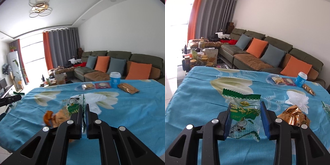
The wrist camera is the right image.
The real-world distance between pixel (264,53) and the blue paper cup at pixel (301,79) is approximately 54.7 inches.
Out of the crumpled gold foil bag at pixel (294,116) and the small gold packet at pixel (308,89), closest to the camera is the crumpled gold foil bag.
The distance between the camera and the blue paper cup at pixel (301,79) comes out to 16.2 inches.
Checking pixel (248,7) against the blue-clothed table at pixel (195,98), the farther from the camera turns out to be pixel (248,7).
Depth comparison of pixel (248,30) and pixel (220,93): the farther is pixel (248,30).
